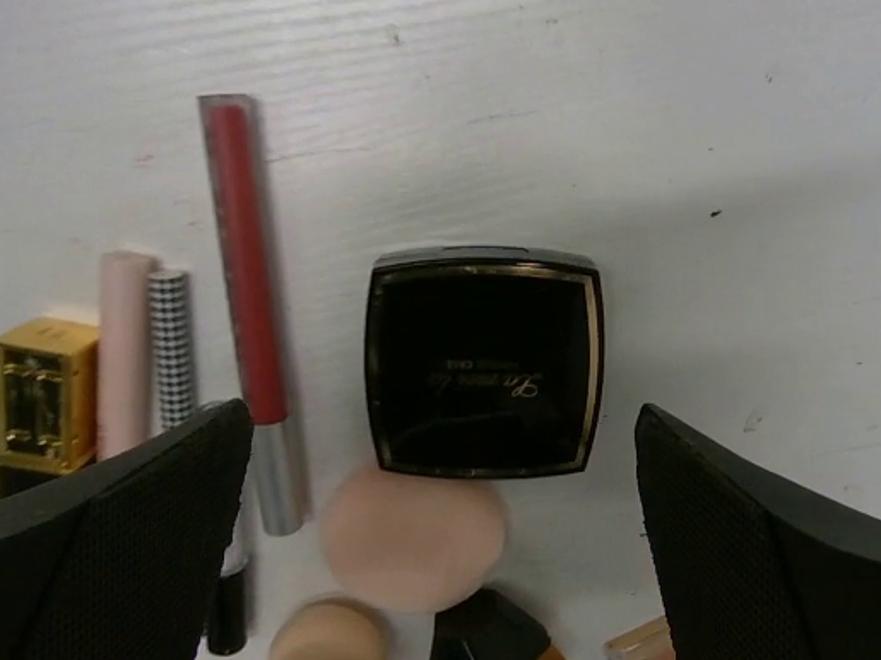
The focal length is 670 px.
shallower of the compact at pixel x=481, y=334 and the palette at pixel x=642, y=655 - The compact.
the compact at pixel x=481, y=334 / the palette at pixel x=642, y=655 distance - 14 cm.
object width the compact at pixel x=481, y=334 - 7 cm.
